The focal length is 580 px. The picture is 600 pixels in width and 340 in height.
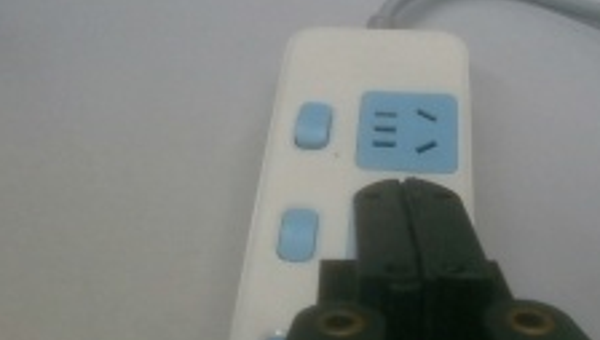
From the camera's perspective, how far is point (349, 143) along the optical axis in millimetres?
201

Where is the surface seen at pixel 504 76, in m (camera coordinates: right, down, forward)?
(0.090, -0.041, 0.248)

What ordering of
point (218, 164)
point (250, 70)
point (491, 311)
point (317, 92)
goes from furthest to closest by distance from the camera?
1. point (250, 70)
2. point (218, 164)
3. point (317, 92)
4. point (491, 311)

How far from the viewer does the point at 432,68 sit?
0.216 m

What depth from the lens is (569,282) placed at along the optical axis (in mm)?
195

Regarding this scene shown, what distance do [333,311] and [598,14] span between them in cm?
24.2

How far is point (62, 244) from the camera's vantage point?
0.740 feet

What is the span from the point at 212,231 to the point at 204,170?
2.8 cm

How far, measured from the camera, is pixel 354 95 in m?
0.212

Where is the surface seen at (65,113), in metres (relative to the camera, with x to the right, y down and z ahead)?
(-0.100, -0.024, 0.261)

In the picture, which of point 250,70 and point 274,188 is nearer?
point 274,188

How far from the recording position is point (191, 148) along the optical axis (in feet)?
0.799

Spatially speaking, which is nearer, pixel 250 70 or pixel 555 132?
pixel 555 132

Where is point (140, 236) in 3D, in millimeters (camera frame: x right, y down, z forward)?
(-59, 25, 224)

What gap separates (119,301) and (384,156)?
106 mm

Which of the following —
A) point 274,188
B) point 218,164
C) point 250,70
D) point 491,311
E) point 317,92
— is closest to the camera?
point 491,311

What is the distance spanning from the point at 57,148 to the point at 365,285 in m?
0.202

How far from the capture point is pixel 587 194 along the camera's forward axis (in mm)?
213

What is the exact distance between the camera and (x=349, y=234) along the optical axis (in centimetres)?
18.0

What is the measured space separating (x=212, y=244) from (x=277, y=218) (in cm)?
4.1

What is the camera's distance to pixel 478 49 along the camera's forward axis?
0.258 meters

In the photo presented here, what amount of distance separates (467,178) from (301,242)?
5.8 centimetres

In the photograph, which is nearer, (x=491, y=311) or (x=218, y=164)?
(x=491, y=311)
